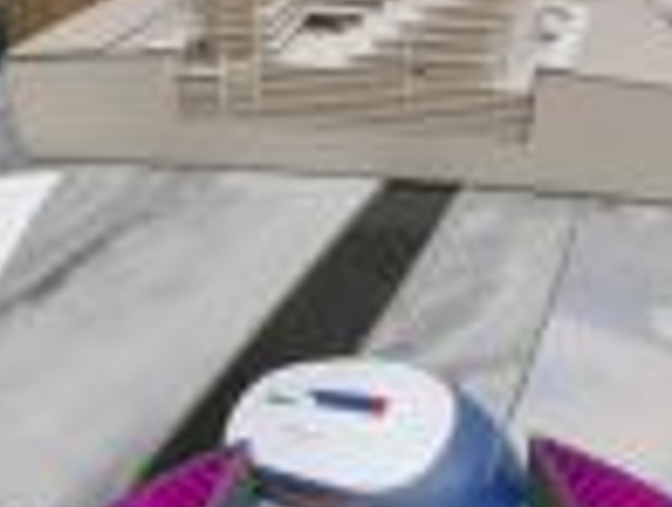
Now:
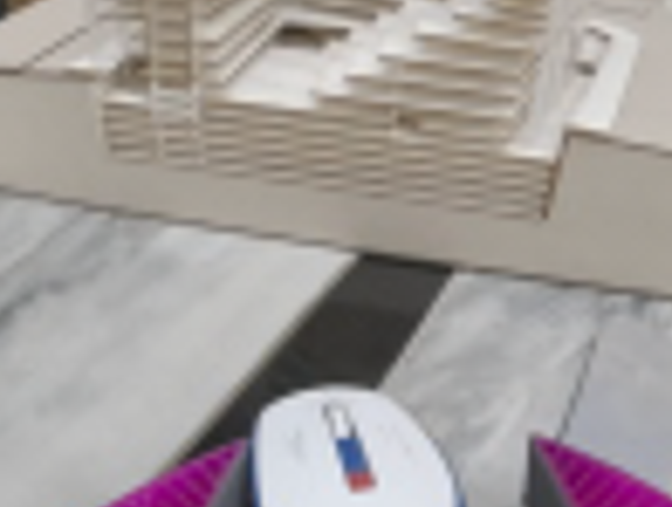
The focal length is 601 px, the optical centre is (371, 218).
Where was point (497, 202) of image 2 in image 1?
[489, 129]
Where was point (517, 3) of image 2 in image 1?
out of view
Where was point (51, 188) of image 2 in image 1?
[123, 152]
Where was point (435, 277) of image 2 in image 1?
[444, 196]
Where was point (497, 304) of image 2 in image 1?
[495, 208]
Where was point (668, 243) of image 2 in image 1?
[624, 153]
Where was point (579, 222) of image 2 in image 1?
[553, 141]
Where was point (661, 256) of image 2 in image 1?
[620, 165]
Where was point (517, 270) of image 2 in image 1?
[509, 185]
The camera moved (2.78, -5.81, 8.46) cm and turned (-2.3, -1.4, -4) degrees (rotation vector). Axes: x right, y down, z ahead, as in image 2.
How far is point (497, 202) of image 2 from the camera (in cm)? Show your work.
In image 1: (489, 129)
Lens distortion: small
Corrected for the turn = (489, 129) rotated by (2.3, 1.4, 4) degrees = (512, 113)
Shift in y = 113 - 202 = -89 px
Pixels from centre = 113 - 218 = -105 px
Depth = (focal length * move down - pixels from centre * move ahead) / shift = (601 * (-5.81) - (-105) * 8.46) / (-89) = (-3491.81 - (-888.3)) / (-89) = -2603.51 / (-89) = 29.3 cm
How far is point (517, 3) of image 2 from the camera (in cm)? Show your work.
In image 1: out of view, so can't triangulate
Depth: about 23.7 cm
